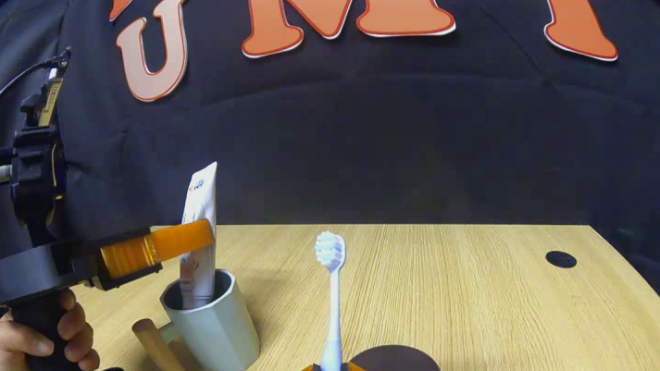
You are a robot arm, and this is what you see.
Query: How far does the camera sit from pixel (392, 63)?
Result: 18.3 inches.
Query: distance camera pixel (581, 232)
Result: 17.3 inches.
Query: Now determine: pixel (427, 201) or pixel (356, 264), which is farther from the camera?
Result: Pixel (427, 201).
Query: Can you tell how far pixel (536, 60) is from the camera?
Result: 14.4 inches.
